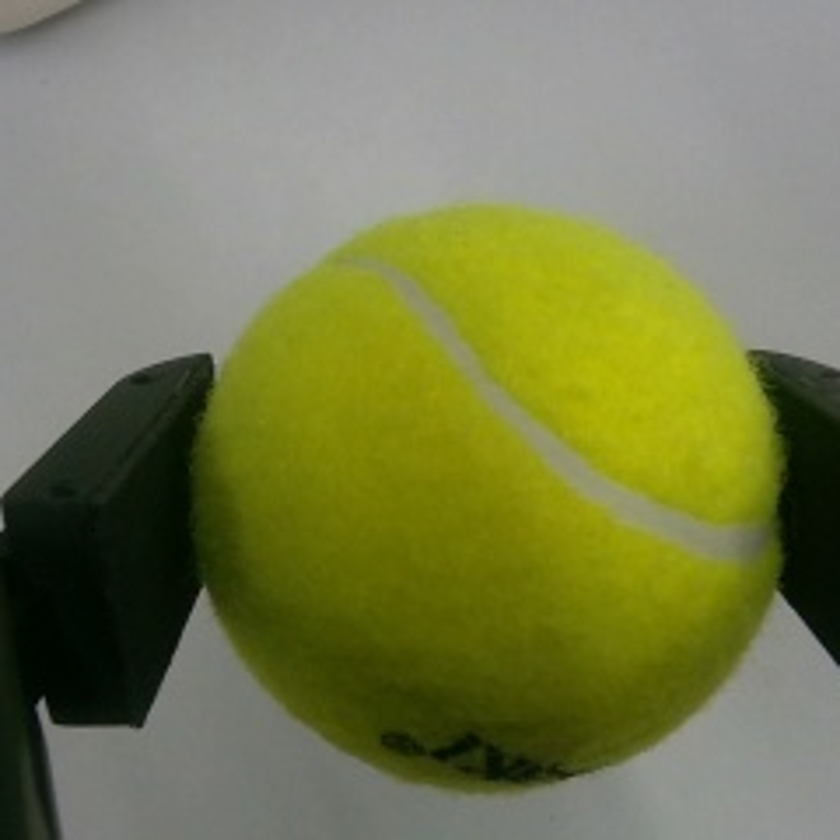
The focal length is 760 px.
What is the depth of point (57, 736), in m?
0.205
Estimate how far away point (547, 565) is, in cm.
7.0
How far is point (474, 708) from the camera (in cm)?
7.2
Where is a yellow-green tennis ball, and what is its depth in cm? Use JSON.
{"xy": [488, 467], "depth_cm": 7.1}
